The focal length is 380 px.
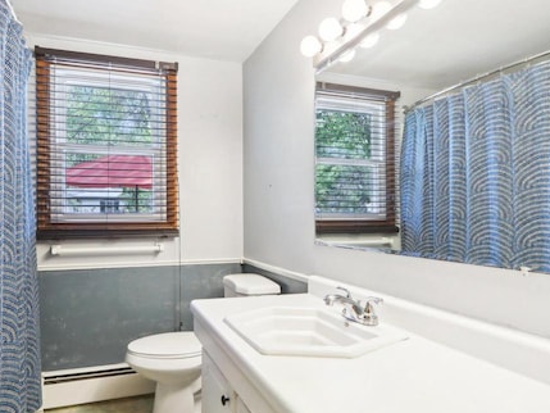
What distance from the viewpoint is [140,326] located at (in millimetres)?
2287

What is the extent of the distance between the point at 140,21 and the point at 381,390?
2.07 meters

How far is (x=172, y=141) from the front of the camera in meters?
2.40

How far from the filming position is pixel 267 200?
223 cm

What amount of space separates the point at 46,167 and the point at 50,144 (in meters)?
0.14

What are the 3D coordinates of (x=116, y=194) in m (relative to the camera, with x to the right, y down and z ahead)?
(-0.98, -0.07, 2.28)

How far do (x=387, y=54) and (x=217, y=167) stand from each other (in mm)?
1373

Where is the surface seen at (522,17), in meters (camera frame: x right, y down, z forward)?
(0.59, -0.45, 1.01)

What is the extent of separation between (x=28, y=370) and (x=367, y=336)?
171 cm

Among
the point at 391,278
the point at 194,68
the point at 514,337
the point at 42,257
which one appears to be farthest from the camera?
the point at 194,68

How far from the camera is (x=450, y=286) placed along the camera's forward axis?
1155 millimetres

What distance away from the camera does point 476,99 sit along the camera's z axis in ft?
3.65

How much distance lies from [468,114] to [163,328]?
2.02 m

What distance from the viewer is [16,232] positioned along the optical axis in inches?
62.9

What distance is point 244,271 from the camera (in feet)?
8.29

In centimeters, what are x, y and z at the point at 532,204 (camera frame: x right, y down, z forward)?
(59, 0, 95)

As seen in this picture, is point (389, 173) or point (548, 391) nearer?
point (548, 391)

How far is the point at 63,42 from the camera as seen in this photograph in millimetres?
2167

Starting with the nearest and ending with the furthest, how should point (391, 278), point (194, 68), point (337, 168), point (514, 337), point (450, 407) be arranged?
1. point (450, 407)
2. point (514, 337)
3. point (391, 278)
4. point (337, 168)
5. point (194, 68)

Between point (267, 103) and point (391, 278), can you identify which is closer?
point (391, 278)

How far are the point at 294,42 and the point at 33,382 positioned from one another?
7.21 feet

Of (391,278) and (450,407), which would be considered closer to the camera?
(450,407)

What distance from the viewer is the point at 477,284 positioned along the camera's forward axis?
3.54 feet
